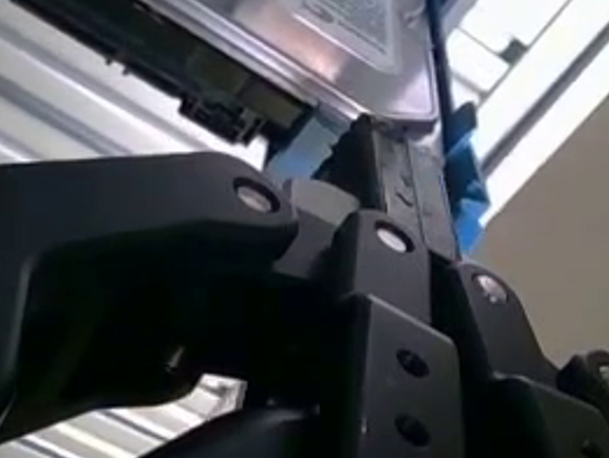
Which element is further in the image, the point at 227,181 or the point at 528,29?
the point at 528,29

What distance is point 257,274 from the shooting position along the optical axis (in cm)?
11.1

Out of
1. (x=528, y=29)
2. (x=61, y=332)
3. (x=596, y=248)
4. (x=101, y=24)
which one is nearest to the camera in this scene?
(x=61, y=332)

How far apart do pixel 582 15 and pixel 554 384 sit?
0.251 m

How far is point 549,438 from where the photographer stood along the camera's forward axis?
0.301 ft

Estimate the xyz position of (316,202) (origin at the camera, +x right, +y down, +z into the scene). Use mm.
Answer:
(2, -4, 137)

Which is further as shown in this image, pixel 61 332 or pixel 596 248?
pixel 596 248

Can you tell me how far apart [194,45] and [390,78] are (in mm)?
45

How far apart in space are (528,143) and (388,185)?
22.7 centimetres

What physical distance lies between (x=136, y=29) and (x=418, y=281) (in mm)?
87

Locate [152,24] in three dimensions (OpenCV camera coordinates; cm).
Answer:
(-2.8, -3.8, 17.5)

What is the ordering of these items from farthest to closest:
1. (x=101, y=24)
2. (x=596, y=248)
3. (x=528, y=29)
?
1. (x=596, y=248)
2. (x=528, y=29)
3. (x=101, y=24)

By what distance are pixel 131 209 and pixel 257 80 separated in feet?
0.279

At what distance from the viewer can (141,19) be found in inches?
6.85

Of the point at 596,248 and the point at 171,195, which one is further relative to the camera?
the point at 596,248

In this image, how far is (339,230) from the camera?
123 millimetres

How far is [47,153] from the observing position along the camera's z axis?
37.7 cm

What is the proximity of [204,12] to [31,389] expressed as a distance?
98 mm

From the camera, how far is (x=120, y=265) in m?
0.097

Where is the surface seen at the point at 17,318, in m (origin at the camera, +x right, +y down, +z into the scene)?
(-0.024, 0.007, 0.079)

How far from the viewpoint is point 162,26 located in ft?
0.573

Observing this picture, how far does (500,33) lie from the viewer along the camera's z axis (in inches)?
13.37

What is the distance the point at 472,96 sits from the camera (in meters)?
0.352
